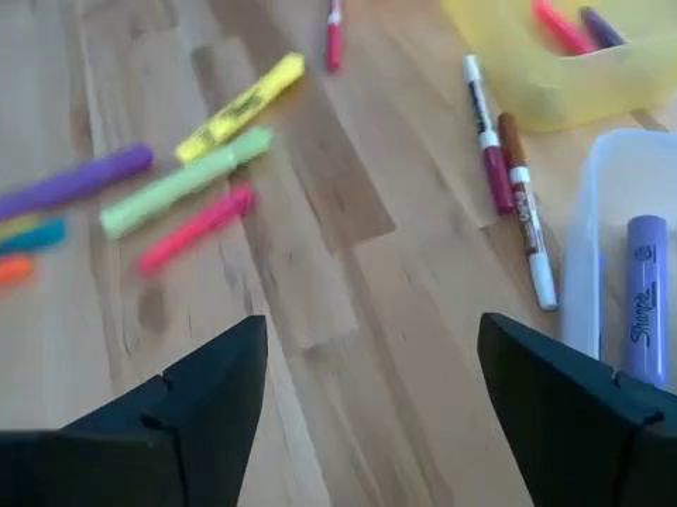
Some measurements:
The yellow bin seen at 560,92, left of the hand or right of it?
Right
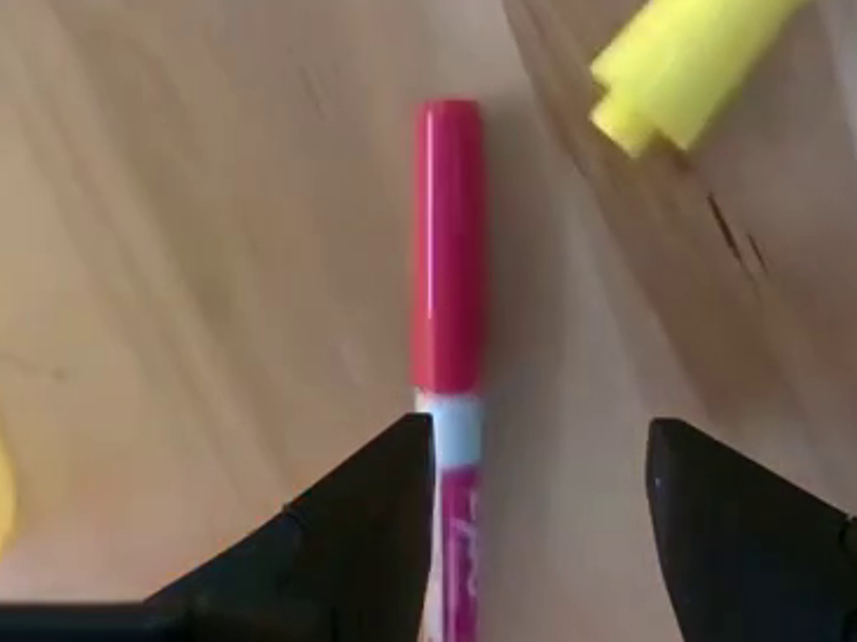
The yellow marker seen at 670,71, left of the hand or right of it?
Right
